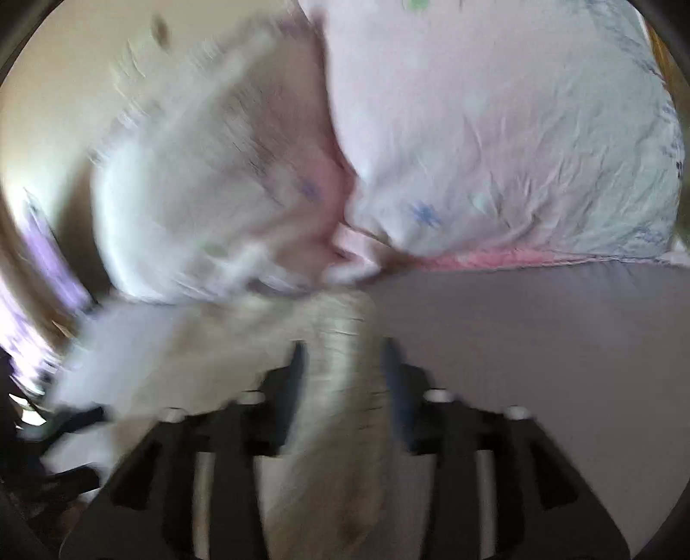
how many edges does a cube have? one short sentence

A cube has 12 edges.

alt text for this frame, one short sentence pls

A black two-fingered gripper reaches over a beige cloth on a grey surface, with two pale pillows behind it.

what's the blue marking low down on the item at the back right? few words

a small star shape

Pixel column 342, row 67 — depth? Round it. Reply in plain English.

It's roughly 21 cm from the lens.

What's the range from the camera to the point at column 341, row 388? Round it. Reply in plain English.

Looks like 18 cm.

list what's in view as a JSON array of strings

["pillow", "pillow", "beige cloth", "grey sheet", "black gripper fingers", "purple and white fabric", "wall"]

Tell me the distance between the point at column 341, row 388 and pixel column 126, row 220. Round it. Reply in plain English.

Roughly 43 cm in a straight line.

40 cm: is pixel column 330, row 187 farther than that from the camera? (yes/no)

no

